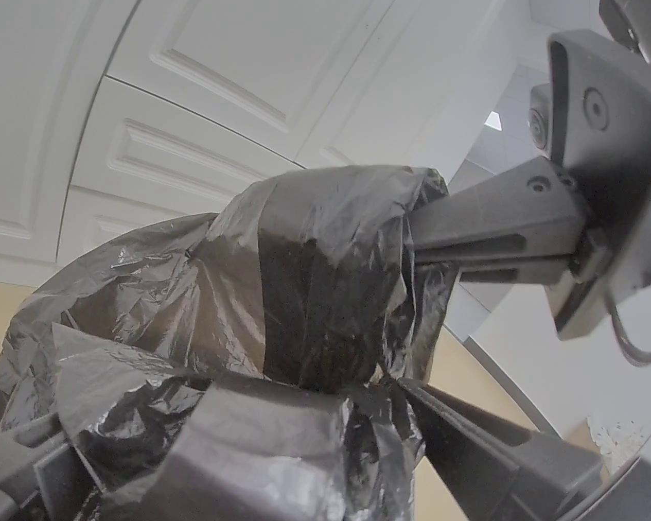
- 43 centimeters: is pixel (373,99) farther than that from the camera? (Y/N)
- Y.
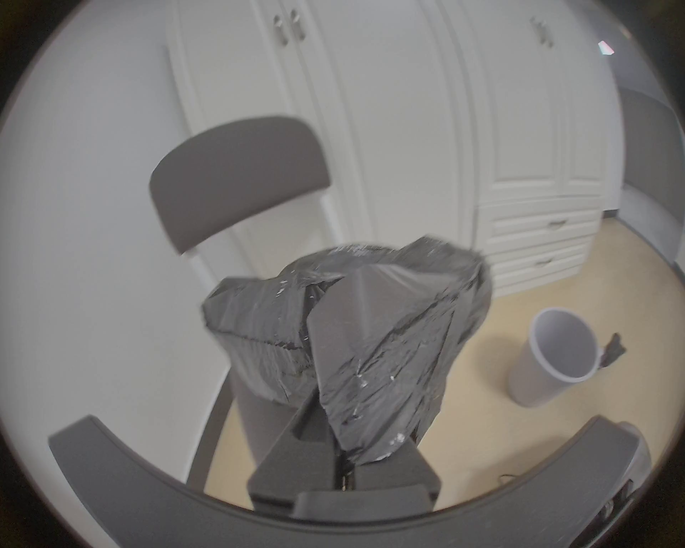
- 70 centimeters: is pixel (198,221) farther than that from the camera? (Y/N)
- N.
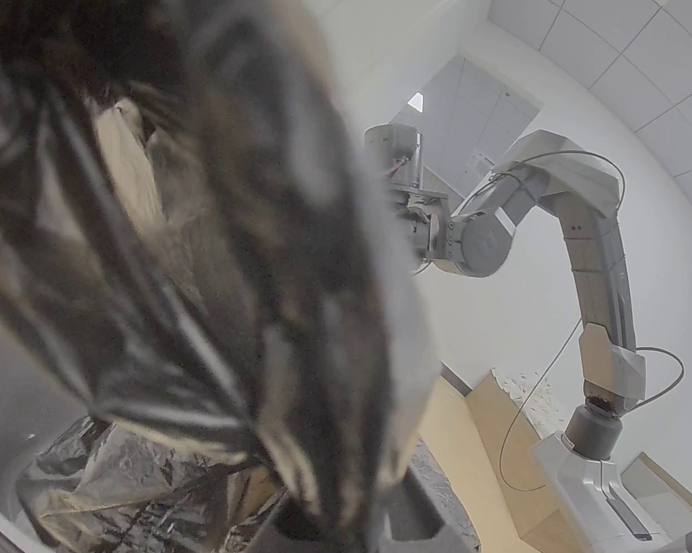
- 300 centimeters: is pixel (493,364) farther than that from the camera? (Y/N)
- N.
